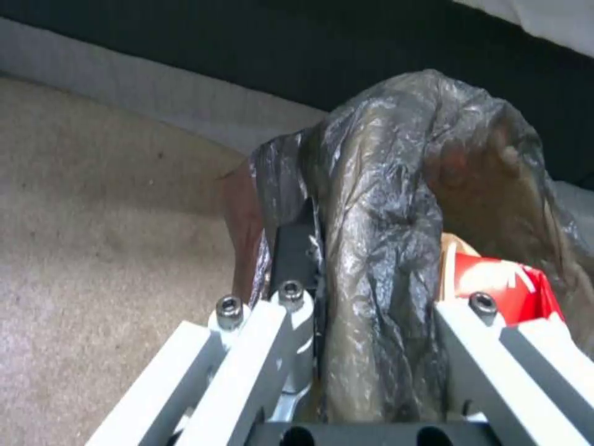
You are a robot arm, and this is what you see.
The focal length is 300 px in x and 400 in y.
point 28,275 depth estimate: 38.4 centimeters
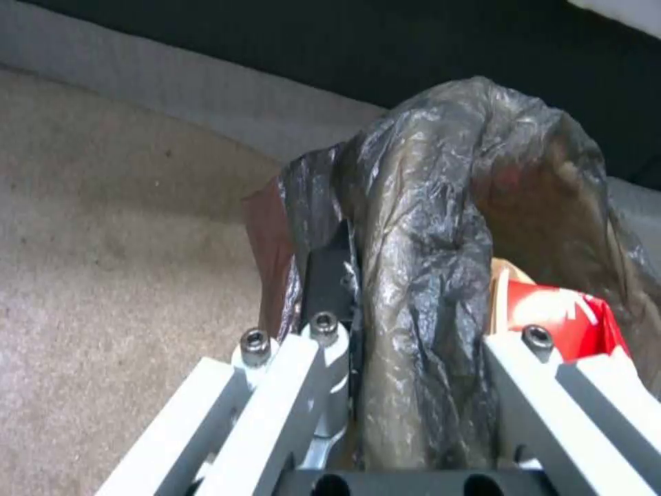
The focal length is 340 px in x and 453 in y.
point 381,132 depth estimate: 13.6 centimeters
